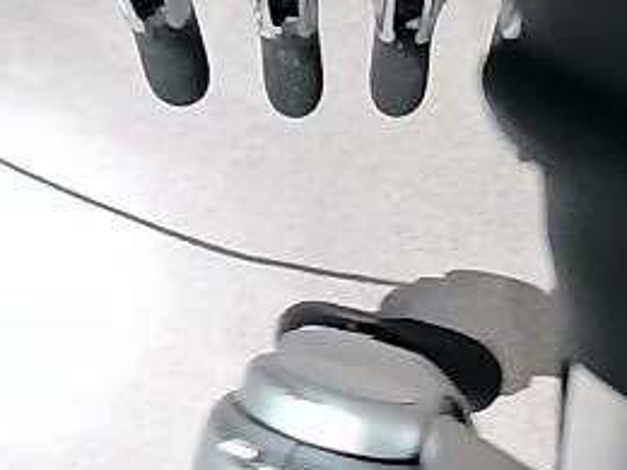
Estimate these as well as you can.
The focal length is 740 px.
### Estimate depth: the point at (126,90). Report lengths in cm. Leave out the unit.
61.7

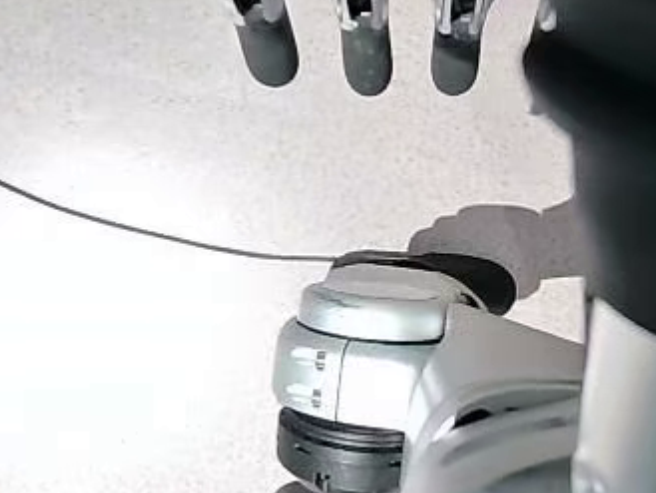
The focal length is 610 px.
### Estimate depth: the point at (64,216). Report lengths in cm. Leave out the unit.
65.4

